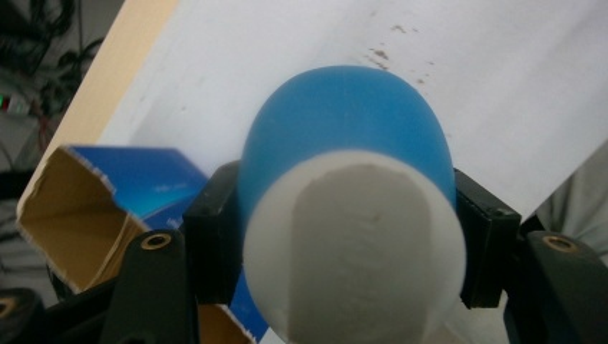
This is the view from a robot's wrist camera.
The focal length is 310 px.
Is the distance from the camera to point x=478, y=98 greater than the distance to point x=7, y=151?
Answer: no
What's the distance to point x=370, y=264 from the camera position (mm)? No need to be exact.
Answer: approximately 64 millimetres
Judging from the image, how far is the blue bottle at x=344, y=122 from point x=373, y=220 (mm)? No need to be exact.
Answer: approximately 23 millimetres
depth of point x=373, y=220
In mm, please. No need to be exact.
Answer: approximately 63 millimetres
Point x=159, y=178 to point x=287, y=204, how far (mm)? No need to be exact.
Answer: approximately 318 millimetres
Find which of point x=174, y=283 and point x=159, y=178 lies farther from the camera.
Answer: point x=159, y=178
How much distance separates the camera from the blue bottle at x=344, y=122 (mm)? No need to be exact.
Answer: approximately 72 millimetres
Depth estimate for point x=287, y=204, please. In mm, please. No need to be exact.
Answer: approximately 65 millimetres
